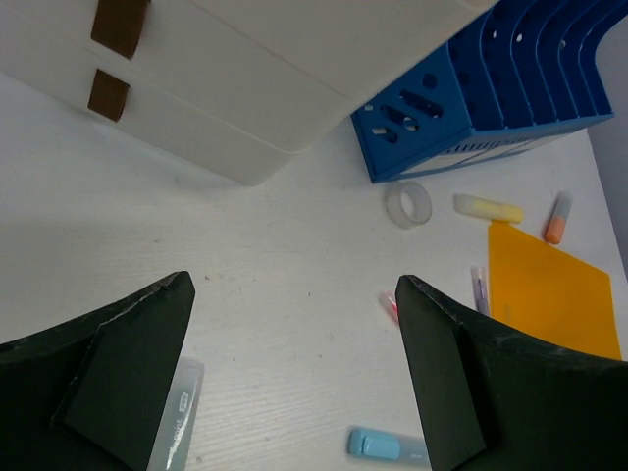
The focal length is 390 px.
- measured fingertip distance to the yellow highlighter at pixel <467, 205>: 394 millimeters.
- the brown drawer handle at pixel <119, 22> distance along gripper axis: 115 millimeters.
- left or right the brown drawer handle at pixel <119, 22>: Left.
- the blue highlighter at pixel <369, 444> L/R: Right.
